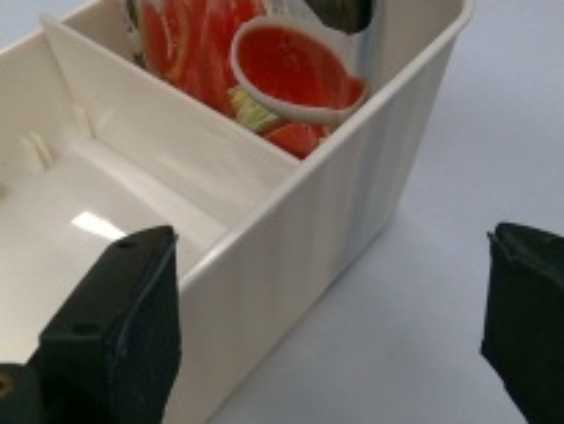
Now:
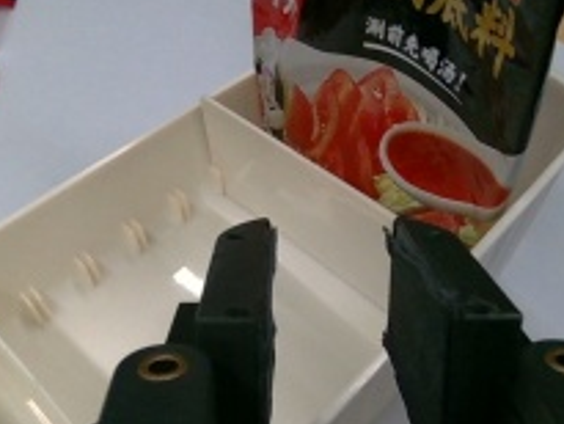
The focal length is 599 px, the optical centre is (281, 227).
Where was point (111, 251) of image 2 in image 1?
out of view
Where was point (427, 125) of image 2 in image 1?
[274, 17]
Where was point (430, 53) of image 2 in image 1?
out of view
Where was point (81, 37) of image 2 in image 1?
out of view
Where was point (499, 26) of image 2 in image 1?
out of view
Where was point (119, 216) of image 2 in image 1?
out of view
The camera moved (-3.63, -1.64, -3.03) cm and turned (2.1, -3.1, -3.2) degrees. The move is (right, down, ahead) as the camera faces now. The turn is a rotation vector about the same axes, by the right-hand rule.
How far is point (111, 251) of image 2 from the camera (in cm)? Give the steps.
In image 1: out of view, so can't triangulate
Depth by eye ≈ 26.0 cm
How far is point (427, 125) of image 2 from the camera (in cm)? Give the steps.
In image 1: (274, 17)
Lens distortion: small
With the camera's turn undone = (274, 17) rotated by (-2.1, 3.1, 3.2) degrees = (317, 42)
Shift in x = 317 - 427 = -110 px
Pixels from centre = 317 - 281 = 36 px
Depth = (focal length · move right - pixels from centre · move ahead) / shift = (599 · (-3.63) - 36 · (-3.03)) / (-110) = (-2174.37 - (-109.08)) / (-110) = -2065.29 / (-110) = 18.8 cm
